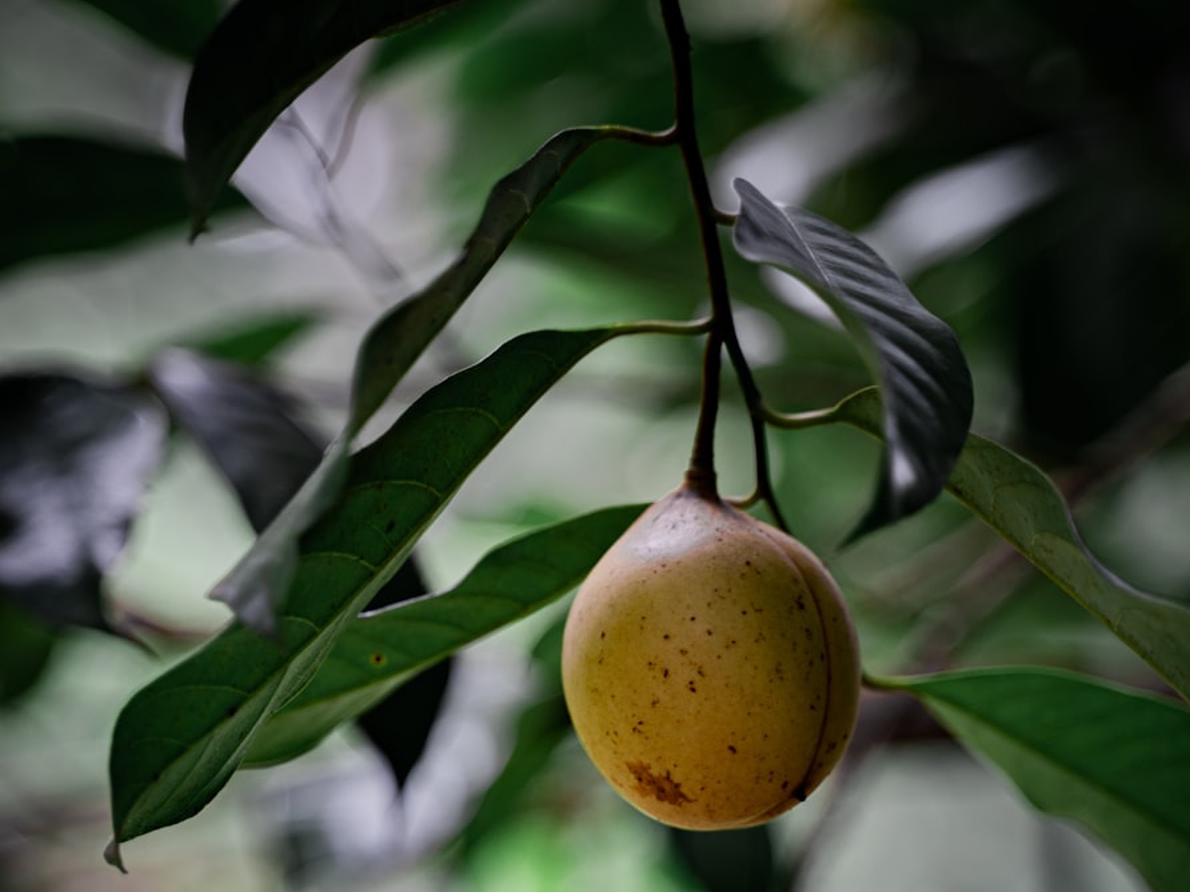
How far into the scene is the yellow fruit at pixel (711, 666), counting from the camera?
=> 0.346 m
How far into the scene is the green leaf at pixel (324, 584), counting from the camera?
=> 0.347 m
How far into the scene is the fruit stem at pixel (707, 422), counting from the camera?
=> 0.374 m
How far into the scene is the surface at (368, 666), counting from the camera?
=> 0.414 m
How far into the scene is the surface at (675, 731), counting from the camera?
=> 0.349 m
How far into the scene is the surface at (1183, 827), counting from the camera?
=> 0.446 m
